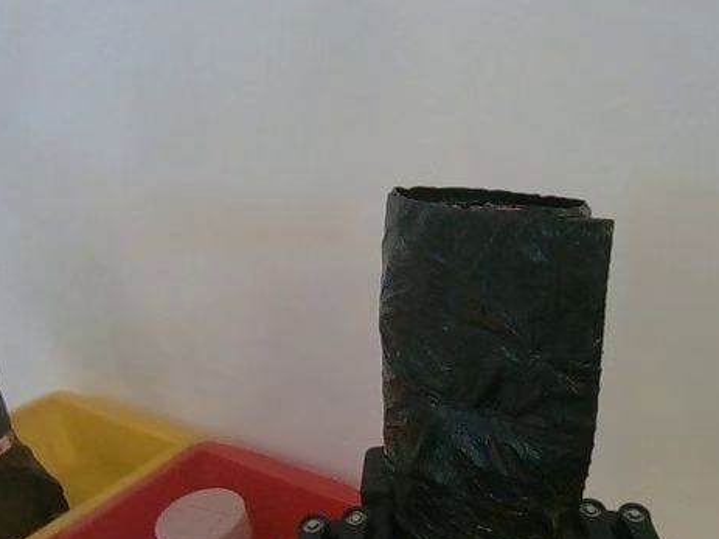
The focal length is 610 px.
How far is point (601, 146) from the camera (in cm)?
26.1
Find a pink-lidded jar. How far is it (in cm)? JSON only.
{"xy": [202, 530], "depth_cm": 34.2}
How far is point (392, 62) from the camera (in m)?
0.290
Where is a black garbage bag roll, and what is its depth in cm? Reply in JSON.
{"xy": [496, 274], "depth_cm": 12.4}
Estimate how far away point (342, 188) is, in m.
0.333
